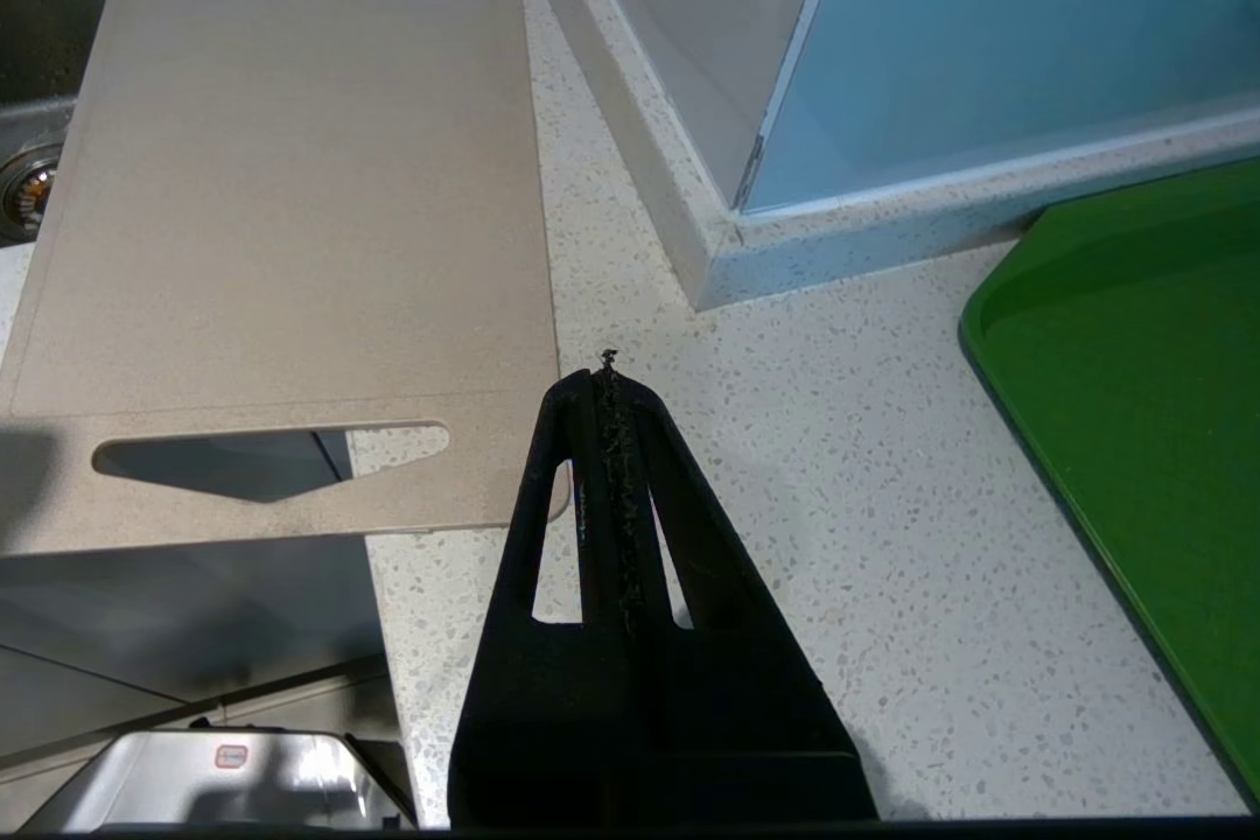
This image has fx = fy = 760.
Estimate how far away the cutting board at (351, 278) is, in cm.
37.4
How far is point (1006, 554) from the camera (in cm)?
31.0
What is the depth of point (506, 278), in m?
0.370
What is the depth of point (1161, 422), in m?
0.340
